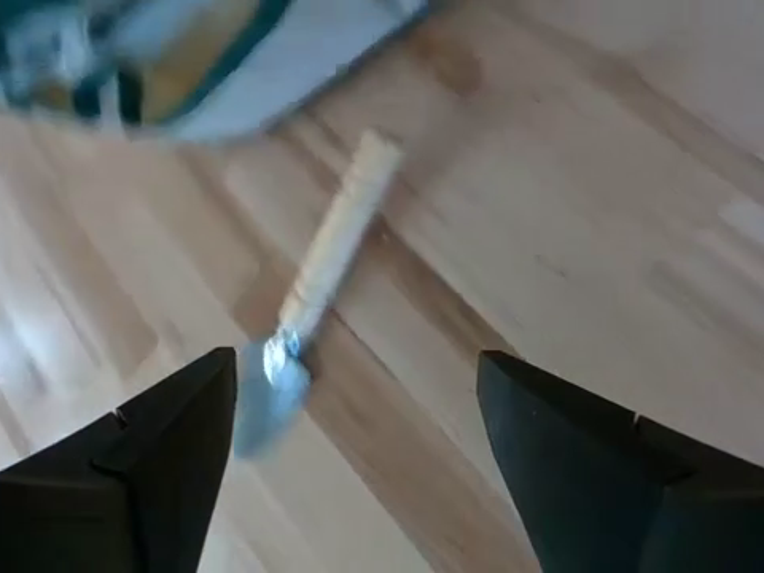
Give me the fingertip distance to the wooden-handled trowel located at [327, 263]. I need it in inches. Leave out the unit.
4.4
